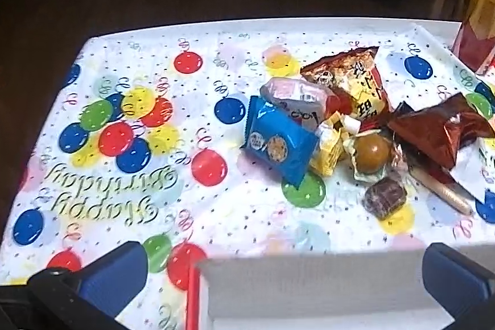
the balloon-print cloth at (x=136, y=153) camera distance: 0.46 m
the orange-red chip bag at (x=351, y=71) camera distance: 0.47 m
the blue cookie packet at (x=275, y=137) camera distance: 0.42 m
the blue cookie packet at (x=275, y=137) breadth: 0.05 m
